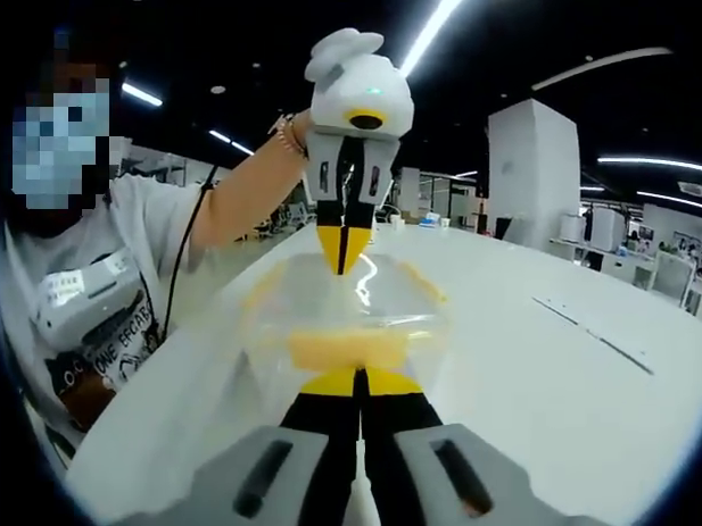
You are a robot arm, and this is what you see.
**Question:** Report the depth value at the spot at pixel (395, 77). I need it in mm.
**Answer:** It's about 121 mm away.

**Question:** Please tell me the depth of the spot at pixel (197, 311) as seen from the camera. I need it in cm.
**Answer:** Approximately 28.3 cm.

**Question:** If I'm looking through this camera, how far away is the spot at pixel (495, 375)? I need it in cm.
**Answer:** About 17.4 cm.

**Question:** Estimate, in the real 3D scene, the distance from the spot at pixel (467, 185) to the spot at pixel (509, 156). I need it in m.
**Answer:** Around 2.540 m.

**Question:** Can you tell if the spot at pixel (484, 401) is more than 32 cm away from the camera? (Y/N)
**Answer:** N.

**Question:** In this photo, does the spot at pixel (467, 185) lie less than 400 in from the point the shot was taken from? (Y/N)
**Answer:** Y.

